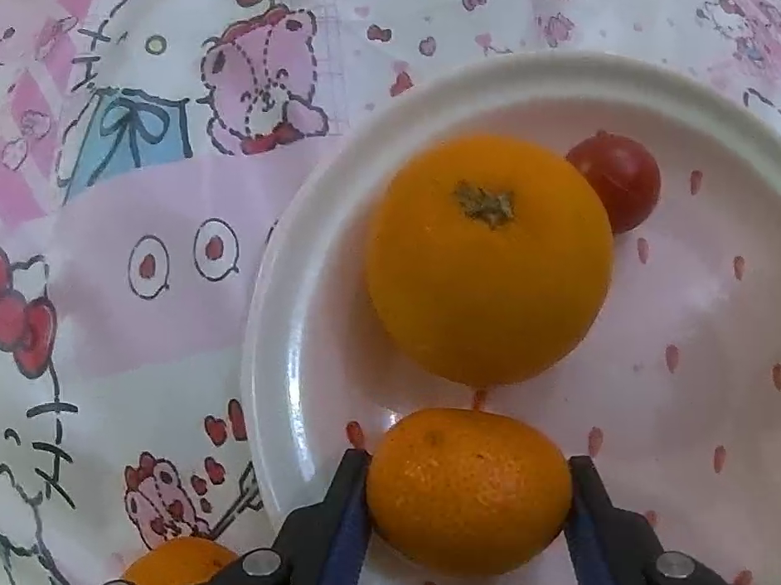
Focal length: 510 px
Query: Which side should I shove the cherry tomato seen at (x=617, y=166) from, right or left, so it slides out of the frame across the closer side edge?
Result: left
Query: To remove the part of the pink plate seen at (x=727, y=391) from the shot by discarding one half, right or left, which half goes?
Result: right
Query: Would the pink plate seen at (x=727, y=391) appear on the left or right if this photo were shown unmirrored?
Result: right
